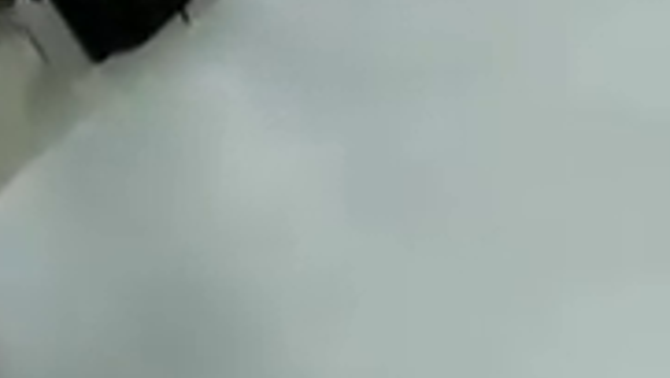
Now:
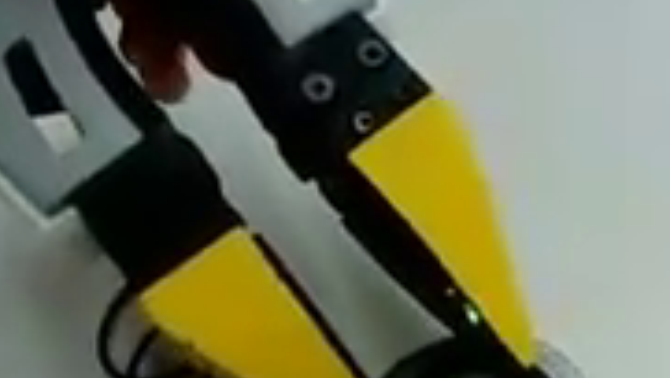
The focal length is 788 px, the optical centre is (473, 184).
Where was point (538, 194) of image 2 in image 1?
[453, 297]
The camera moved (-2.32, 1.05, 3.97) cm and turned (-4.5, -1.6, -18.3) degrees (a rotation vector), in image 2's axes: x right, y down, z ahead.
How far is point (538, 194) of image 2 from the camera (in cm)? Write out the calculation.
Match in image 1: (453, 297)
Lens distortion: small
Corrected for the turn = (453, 297) rotated by (4.5, 1.6, 18.3) degrees = (450, 227)
Disparity in x = 450 − 538 = -88 px
Pixels from centre = 450 − 473 = -23 px
Depth = (focal length × move right − pixels from centre × move ahead) / disparity = (788 × (-2.32) − (-23) × 3.97) / (-88) = (-1828.16 − (-91.31)) / (-88) = -1736.85 / (-88) = 19.7 cm
